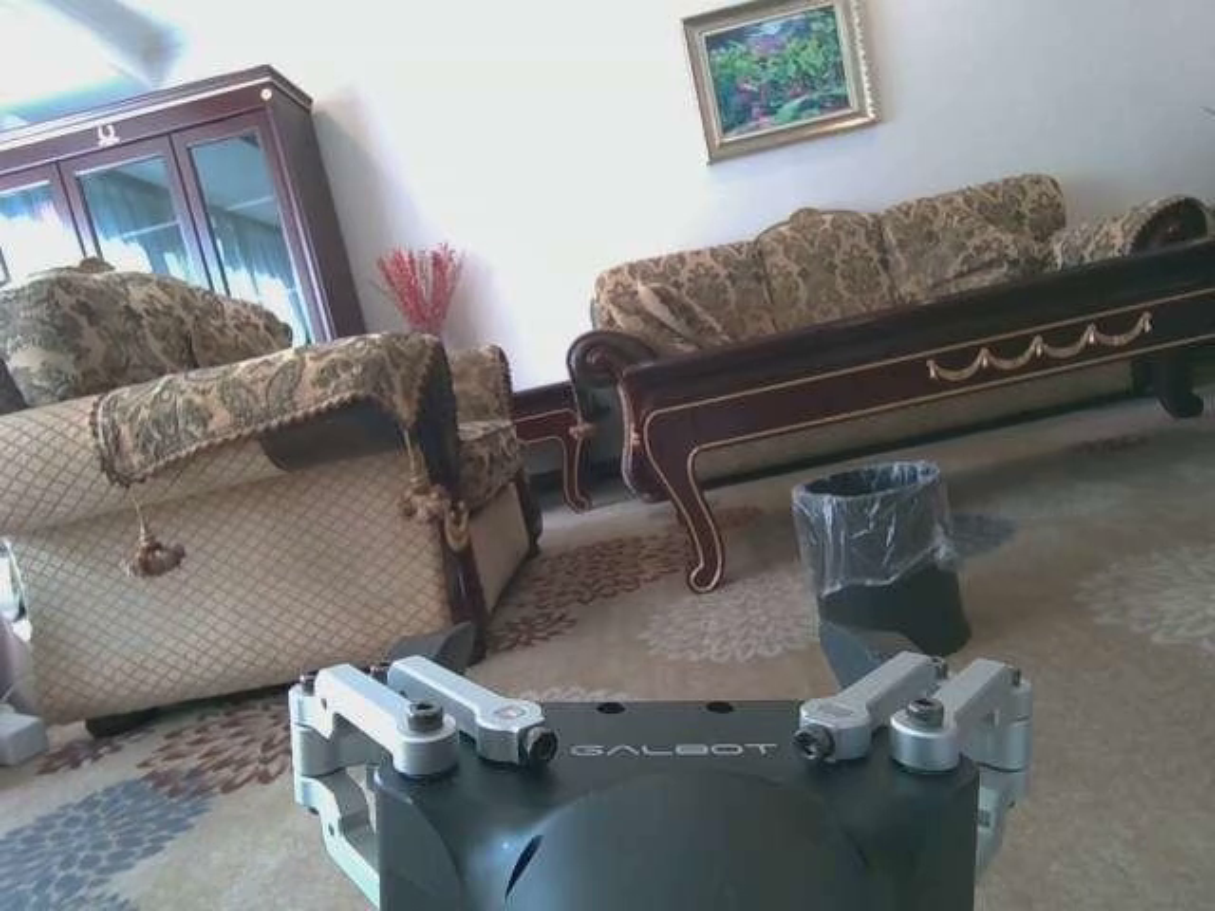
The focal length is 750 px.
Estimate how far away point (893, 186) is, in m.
3.465
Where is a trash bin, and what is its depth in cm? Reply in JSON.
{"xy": [879, 558], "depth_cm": 105.8}
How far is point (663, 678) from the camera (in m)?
1.236
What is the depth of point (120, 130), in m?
3.165
